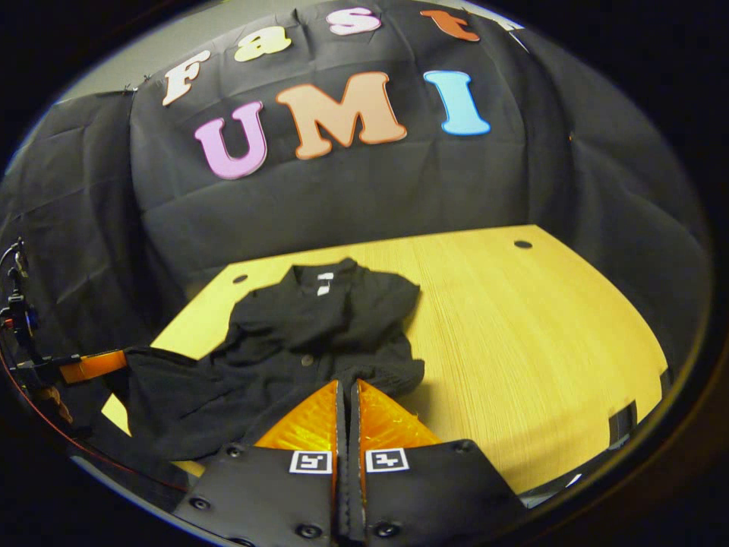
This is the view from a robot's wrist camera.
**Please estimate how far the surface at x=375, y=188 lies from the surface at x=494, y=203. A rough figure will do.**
409 mm

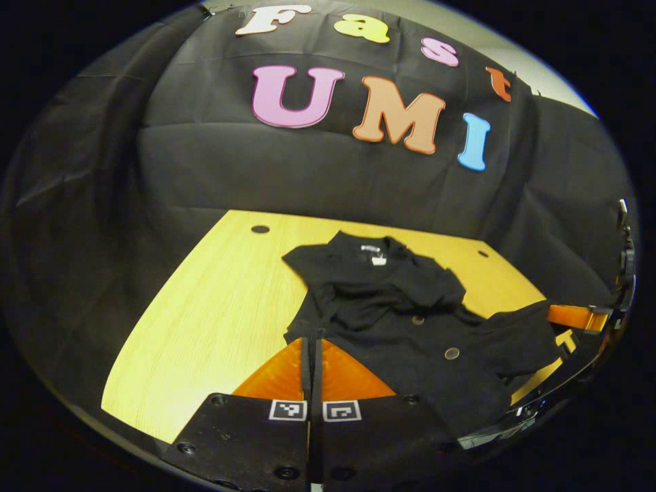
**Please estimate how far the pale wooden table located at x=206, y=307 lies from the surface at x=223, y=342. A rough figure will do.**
81 mm

